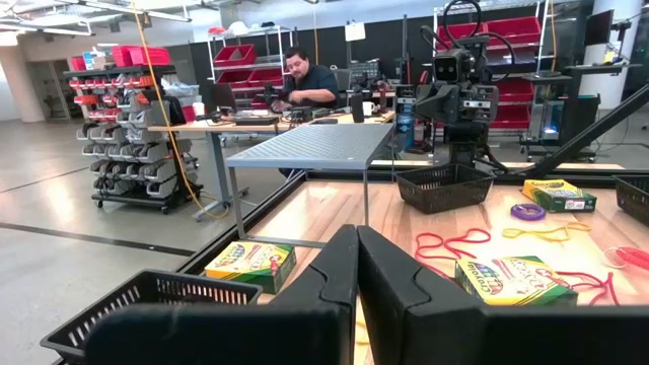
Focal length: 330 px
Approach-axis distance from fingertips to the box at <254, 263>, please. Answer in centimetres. The box at <254, 263> lies ahead of the gripper tips, along the gripper axis, by 26.1cm.
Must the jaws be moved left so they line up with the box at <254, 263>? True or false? true
